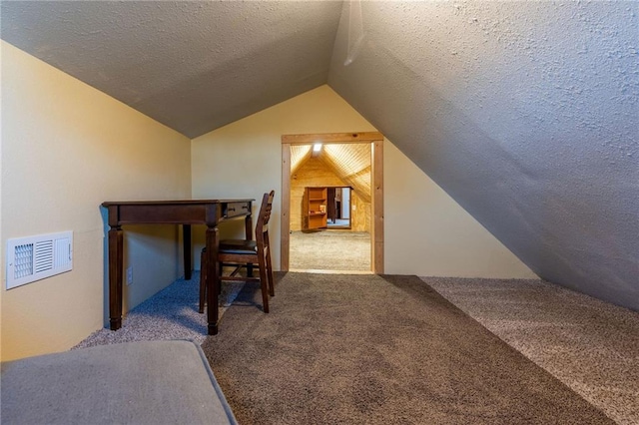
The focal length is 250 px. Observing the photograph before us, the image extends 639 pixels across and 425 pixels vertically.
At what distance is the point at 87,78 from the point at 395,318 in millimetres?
2209

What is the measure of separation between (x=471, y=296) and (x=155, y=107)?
279 cm

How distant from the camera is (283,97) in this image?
8.27 feet

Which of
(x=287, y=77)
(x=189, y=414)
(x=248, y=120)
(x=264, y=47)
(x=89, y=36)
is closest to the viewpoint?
(x=189, y=414)

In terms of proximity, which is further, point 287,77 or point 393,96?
point 287,77

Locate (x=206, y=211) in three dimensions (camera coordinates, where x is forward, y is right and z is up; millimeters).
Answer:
(1398, -646, 9)

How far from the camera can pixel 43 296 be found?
44.0 inches

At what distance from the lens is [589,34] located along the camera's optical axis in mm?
720

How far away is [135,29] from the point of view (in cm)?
110

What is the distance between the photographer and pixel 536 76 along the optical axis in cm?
91

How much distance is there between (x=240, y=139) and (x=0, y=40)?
5.78 ft

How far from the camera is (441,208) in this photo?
97.9 inches

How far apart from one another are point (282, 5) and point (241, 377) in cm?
182

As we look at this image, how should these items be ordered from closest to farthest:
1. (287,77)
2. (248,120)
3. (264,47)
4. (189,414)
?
(189,414), (264,47), (287,77), (248,120)

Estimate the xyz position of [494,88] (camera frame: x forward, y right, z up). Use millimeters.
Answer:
(1091, 780, 553)

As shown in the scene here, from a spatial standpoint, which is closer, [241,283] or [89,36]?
[89,36]

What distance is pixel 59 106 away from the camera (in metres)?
1.17

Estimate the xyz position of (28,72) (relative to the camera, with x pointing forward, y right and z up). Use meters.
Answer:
(1.04, -1.23, 0.60)

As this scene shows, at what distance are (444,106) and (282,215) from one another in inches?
69.8

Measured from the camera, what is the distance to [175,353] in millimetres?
701

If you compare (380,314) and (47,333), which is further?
(380,314)

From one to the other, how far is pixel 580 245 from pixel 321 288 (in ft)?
5.76

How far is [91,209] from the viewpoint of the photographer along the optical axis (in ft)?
4.45
